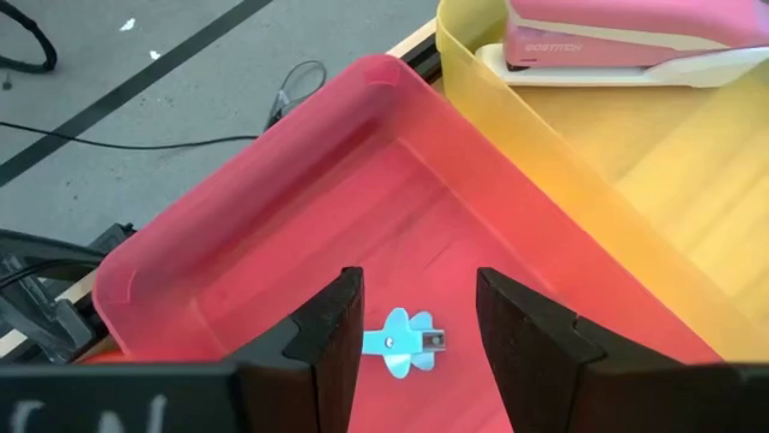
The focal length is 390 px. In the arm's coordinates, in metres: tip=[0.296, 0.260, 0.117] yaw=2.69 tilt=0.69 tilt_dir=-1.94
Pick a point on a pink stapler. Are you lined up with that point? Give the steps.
Pink stapler: at (625, 42)
Spot straight below the gripper: (420, 322)
Gap right in the picture ≈ 0.121 m
Gap up in the picture ≈ 0.151 m
Picture right, in the arm's axes = (cos(yaw), sin(yaw)) = (cos(2.69), sin(2.69)) = (-0.900, 0.436)
Picture up, in the arm's axes = (-sin(yaw), cos(yaw)) = (-0.436, -0.900)
Move = gap right · picture right + gap up · picture up = 0.121 · (-0.900, 0.436) + 0.151 · (-0.436, -0.900) = (-0.175, -0.083) m
Target = tip + move = (0.296, 0.260) + (-0.175, -0.083) = (0.121, 0.177) m
Distance to move = √((-0.175)² + (-0.083)²) = 0.194 m
Lined up (within 0.02 m)? 0.194 ≥ 0.02, so no
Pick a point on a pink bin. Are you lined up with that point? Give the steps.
Pink bin: at (242, 229)
Spot straight below the gripper: (420, 322)
Gap right in the picture ≈ -0.106 m
Gap up in the picture ≈ 0.053 m
Picture right, in the arm's axes = (cos(yaw), sin(yaw)) = (cos(2.69), sin(2.69)) = (-0.900, 0.436)
Picture up, in the arm's axes = (-sin(yaw), cos(yaw)) = (-0.436, -0.900)
Move = gap right · picture right + gap up · picture up = -0.106 · (-0.900, 0.436) + 0.053 · (-0.436, -0.900) = (0.072, -0.094) m
Target = tip + move = (0.296, 0.260) + (0.072, -0.094) = (0.368, 0.166) m
Distance to move = √(0.072² + (-0.094)²) = 0.118 m
Lined up (within 0.02 m)? 0.118 ≥ 0.02, so no
